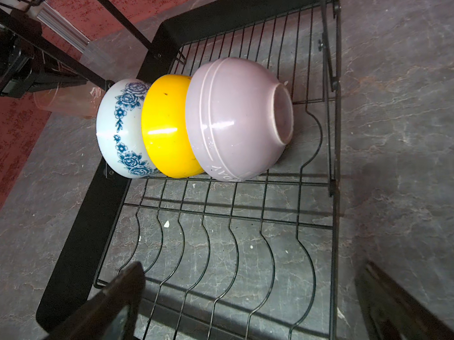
In the wrist camera, up or down from the end effector centerline, how far is the pink bowl near 239,117, in centimeters? Round it. Digits only. Use signs: + is down. -> -3
What is the two-direction offset between the gripper axis and the white bowl near 118,117, in centimeters? Round it. Digits only. Use signs: + is left and down. -> [13, -2]
In the photo, does the yellow bowl near 164,126 appear to the left of the hand? Yes or no? -> yes
